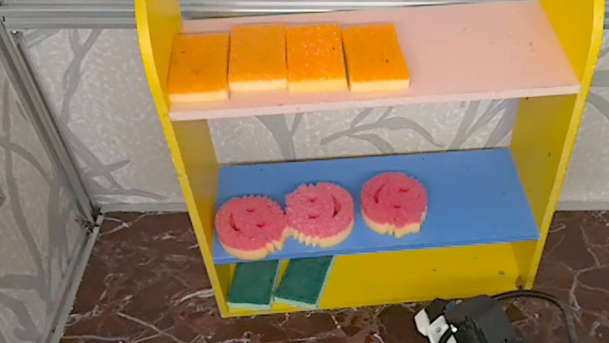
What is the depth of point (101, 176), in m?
1.218
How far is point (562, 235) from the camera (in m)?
1.201
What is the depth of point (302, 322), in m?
1.080
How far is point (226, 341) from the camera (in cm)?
105.5
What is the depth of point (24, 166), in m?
1.082
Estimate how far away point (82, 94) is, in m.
1.088
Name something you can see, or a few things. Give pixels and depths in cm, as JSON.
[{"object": "green sponge near shelf", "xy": [251, 285], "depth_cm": 109.2}, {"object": "green sponge", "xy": [299, 281], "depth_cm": 109.7}]
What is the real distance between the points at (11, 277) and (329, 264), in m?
0.496
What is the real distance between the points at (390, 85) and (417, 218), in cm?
24.8
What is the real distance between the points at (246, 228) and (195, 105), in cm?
22.8
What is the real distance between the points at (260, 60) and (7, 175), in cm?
50.2
